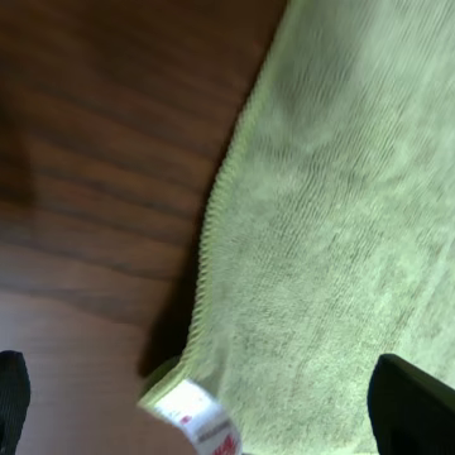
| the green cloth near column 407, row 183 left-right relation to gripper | right |
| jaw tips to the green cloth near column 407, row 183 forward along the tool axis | 10.6 centimeters |
